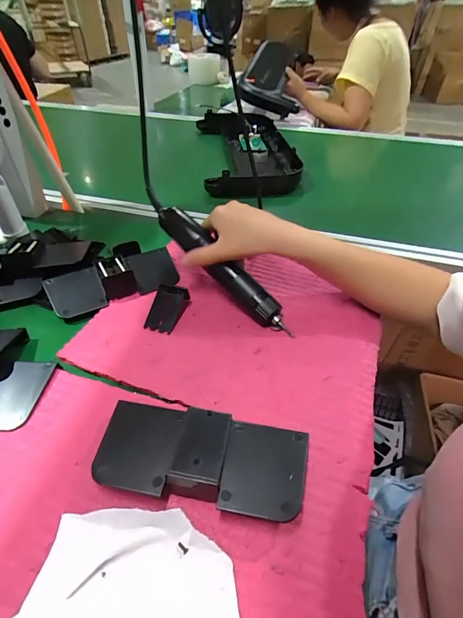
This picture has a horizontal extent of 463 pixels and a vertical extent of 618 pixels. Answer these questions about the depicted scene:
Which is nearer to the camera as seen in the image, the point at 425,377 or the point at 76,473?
the point at 76,473

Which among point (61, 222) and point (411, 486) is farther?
point (61, 222)

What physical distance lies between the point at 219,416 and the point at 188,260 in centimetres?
19.4

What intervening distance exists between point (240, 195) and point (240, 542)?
23.40 inches

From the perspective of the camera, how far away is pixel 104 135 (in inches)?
51.12

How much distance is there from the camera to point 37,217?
0.592 m

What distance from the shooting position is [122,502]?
0.256 m

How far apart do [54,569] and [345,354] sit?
310 millimetres

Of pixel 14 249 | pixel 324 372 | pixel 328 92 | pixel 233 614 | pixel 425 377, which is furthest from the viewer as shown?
pixel 328 92

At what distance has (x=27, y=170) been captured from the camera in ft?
1.825

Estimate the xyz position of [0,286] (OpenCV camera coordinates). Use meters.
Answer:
(-0.295, -0.028, 0.432)

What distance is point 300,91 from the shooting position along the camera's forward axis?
1.098m

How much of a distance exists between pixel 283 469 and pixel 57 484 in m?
0.177

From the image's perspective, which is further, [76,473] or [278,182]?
[278,182]

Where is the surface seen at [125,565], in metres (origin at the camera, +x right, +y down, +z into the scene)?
(-0.071, 0.173, 0.228)

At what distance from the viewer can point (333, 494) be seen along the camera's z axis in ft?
0.864

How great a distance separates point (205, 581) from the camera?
0.223m

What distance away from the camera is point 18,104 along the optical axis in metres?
0.505

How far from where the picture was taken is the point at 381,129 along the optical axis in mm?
1169

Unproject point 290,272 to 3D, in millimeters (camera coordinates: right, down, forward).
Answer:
(82, -51, 473)

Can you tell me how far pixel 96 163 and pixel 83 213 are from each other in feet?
3.470

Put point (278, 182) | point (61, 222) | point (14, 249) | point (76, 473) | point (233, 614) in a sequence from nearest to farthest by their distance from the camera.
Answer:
point (233, 614), point (76, 473), point (14, 249), point (61, 222), point (278, 182)

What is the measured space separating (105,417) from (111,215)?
420 mm
